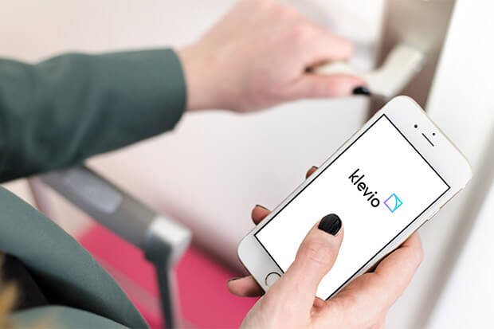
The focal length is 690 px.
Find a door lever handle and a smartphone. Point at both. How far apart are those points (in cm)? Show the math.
Door lever handle: at (385, 73), depth ≈ 53.7 cm
Smartphone: at (364, 197), depth ≈ 42.5 cm
Gap across the image ≈ 9.8 cm
Depth gap = 53.7 - 42.5 = 11.2 cm
Total distance = √(gap across the image² + depth gap²) = √(9.8² + 11.2²) = 14.9 cm
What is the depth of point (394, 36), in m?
0.53
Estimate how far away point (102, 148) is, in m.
0.68
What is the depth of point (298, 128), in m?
0.66
